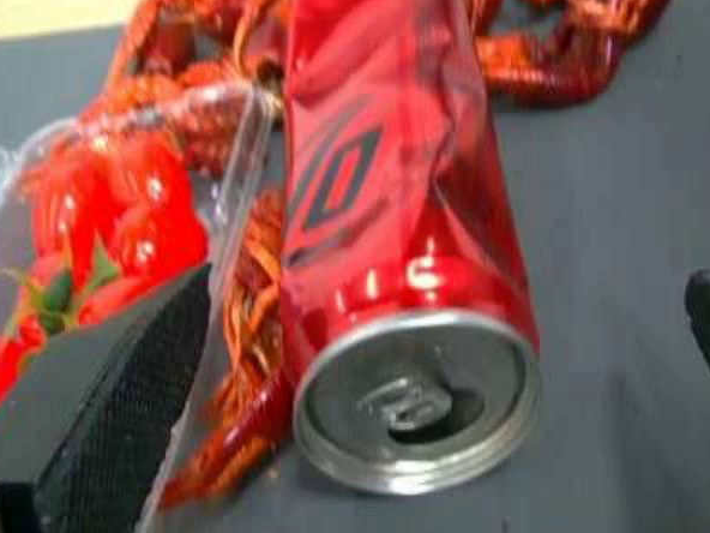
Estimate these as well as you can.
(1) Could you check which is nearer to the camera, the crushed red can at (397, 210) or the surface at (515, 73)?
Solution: The crushed red can at (397, 210) is closer.
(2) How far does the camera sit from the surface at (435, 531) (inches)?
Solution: About 5.9 inches.
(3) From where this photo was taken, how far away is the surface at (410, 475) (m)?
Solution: Roughly 0.154 metres.
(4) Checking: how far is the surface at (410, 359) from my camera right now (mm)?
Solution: I'd say 127 millimetres.
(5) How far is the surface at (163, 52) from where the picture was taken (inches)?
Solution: The camera is 11.3 inches from the surface at (163, 52).
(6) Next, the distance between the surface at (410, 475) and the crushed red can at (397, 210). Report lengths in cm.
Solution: Around 5.6 centimetres, point to point.
